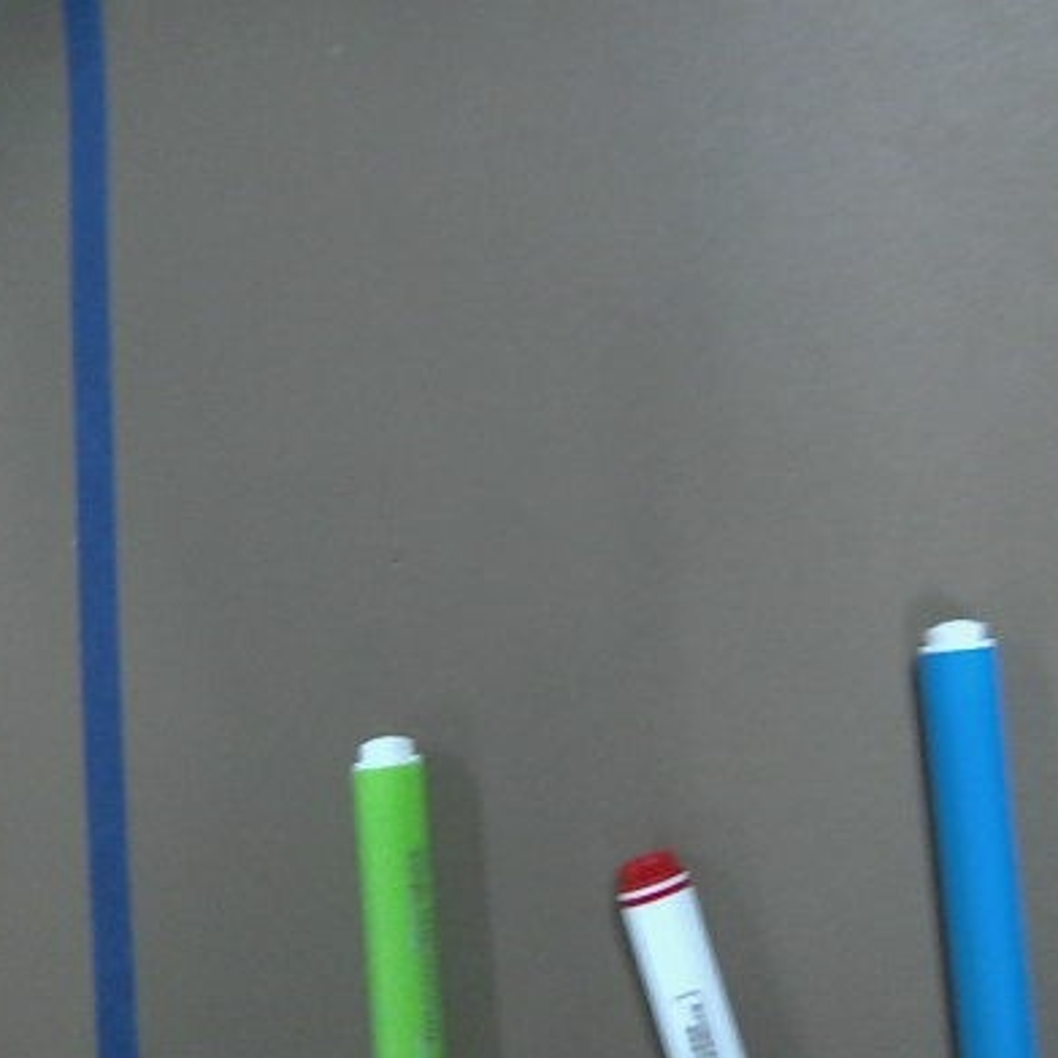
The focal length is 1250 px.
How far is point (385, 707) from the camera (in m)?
0.290
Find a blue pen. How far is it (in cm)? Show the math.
Pixel: (975, 921)
Opposite edges: (939, 911), (1023, 902)
Span in the image = √((1023 − 939)² + (911 − 902)²) = 84 px
True span ≈ 1.7 cm
Distance from the camera = focal length × true span / span in the image = 1250 × 1.7 / 84 = 25.3 cm
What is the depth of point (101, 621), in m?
0.300
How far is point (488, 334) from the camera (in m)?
0.297
